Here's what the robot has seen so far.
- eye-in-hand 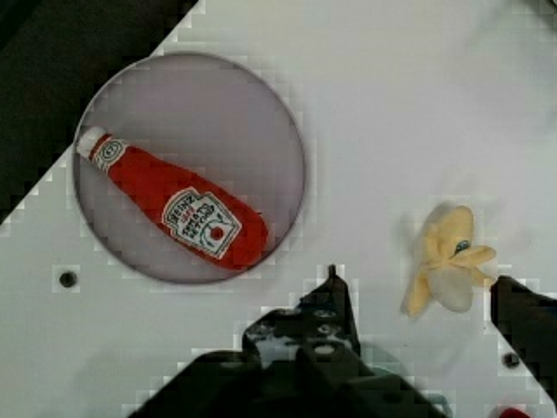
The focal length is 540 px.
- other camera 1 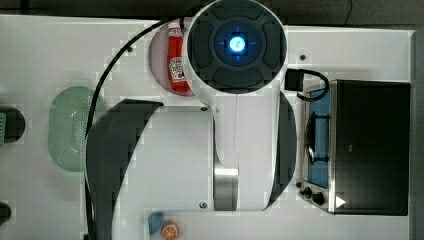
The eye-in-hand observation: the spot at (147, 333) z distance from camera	60 cm
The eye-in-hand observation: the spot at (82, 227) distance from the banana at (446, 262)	40 cm
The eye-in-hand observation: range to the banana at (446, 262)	57 cm
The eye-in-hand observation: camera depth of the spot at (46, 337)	60 cm
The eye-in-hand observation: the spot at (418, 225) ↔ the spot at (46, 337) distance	42 cm
